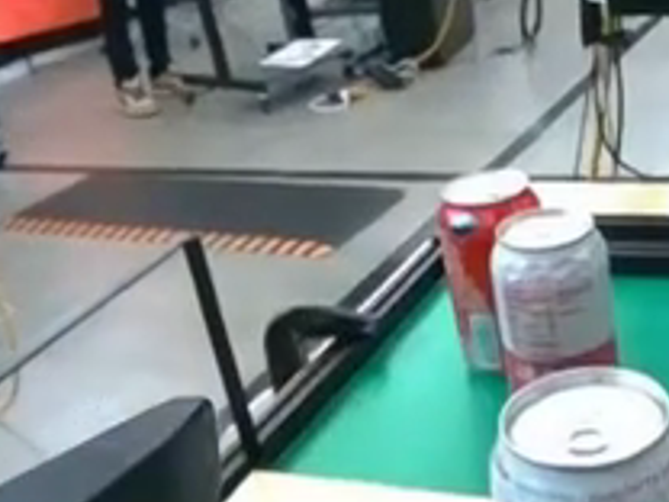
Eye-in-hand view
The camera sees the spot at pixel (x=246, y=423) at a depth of 54 centimetres.
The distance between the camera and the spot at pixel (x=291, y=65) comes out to 457 centimetres.
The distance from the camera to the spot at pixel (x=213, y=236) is 333 centimetres.
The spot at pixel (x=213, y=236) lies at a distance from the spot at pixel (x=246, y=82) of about 153 centimetres.
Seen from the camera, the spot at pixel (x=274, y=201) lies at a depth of 349 centimetres.
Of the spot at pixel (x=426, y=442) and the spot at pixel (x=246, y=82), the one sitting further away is the spot at pixel (x=246, y=82).
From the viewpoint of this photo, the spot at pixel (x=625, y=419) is 32 centimetres away.
